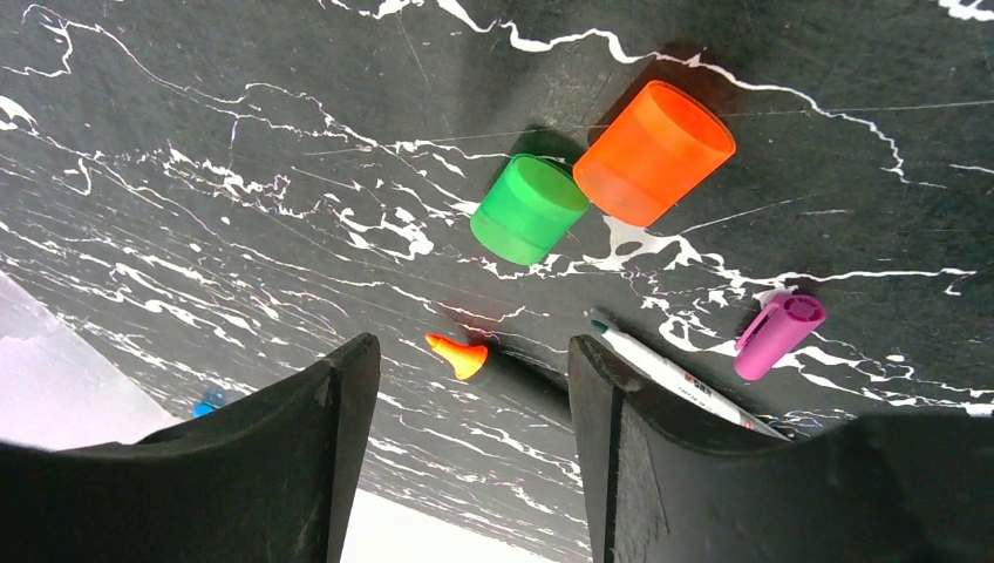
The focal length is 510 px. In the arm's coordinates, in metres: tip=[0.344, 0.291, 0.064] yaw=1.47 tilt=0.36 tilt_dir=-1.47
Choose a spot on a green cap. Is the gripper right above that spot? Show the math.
Green cap: pixel (532, 205)
Spot straight below the gripper: (506, 265)
Gap right in the picture ~ 0.006 m
Gap up in the picture ~ 0.029 m
Picture right, in the arm's axes = (cos(yaw), sin(yaw)) = (cos(1.47), sin(1.47)) = (0.101, 0.995)
Picture up, in the arm's axes = (-sin(yaw), cos(yaw)) = (-0.995, 0.101)
Move = gap right * picture right + gap up * picture up = 0.006 * (0.101, 0.995) + 0.029 * (-0.995, 0.101) = (-0.028, 0.009) m
Goal = tip + move = (0.344, 0.291) + (-0.028, 0.009) = (0.316, 0.300) m
Distance to move = sqrt((-0.028)**2 + 0.009**2) = 0.029 m
Lined up (within 0.02 m)? 0.029 >= 0.02, so no
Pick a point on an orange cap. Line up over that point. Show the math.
Orange cap: pixel (664, 146)
Spot straight below the gripper: (506, 265)
Gap right in the picture ~ 0.035 m
Gap up in the picture ~ 0.057 m
Picture right, in the arm's axes = (cos(yaw), sin(yaw)) = (cos(1.47), sin(1.47)) = (0.101, 0.995)
Picture up, in the arm's axes = (-sin(yaw), cos(yaw)) = (-0.995, 0.101)
Move = gap right * picture right + gap up * picture up = 0.035 * (0.101, 0.995) + 0.057 * (-0.995, 0.101) = (-0.053, 0.041) m
Goal = tip + move = (0.344, 0.291) + (-0.053, 0.041) = (0.291, 0.332) m
Distance to move = sqrt((-0.053)**2 + 0.041**2) = 0.067 m
Lined up to begin with (within 0.02 m)? 0.067 >= 0.02, so no
